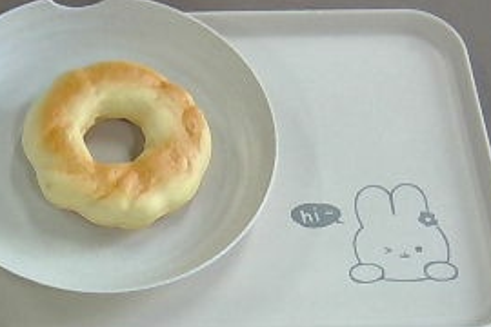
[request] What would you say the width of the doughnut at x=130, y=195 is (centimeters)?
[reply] 10.2
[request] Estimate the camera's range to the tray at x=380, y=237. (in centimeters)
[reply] 47.7
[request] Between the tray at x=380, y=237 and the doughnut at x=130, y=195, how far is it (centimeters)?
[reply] 14.5
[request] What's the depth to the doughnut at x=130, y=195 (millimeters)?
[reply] 450
